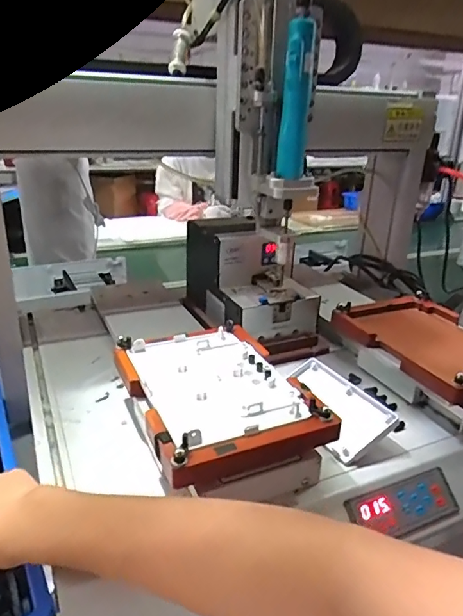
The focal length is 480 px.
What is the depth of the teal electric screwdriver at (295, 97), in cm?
54.0
